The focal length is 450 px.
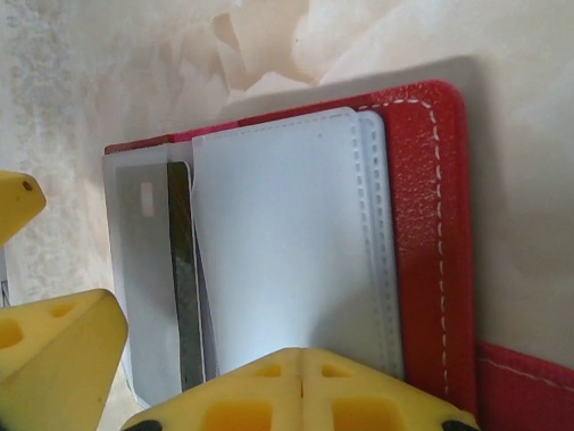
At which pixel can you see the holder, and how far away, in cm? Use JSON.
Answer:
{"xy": [426, 221], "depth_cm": 7.1}

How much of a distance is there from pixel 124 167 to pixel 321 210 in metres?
0.099

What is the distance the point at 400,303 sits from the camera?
0.253 ft

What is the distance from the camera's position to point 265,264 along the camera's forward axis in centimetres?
10.2

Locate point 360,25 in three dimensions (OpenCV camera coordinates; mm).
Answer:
(14, -35, 82)

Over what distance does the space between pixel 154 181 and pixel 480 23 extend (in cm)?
10.7

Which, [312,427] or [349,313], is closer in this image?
[312,427]

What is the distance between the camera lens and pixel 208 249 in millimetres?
120

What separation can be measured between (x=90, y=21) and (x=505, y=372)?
8.41 inches

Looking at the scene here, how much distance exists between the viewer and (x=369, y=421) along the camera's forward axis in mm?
73

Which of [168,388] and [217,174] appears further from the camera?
[168,388]

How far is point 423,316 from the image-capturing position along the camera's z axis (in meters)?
0.074

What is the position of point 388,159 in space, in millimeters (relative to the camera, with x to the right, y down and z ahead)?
(17, -10, 76)

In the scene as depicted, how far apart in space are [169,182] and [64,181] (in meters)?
0.171

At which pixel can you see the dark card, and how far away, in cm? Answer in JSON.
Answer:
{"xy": [179, 267], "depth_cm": 13.6}

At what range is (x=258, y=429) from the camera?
0.241 ft

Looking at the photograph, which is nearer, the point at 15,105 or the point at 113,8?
the point at 113,8

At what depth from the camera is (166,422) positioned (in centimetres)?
6.5

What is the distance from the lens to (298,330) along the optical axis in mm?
97
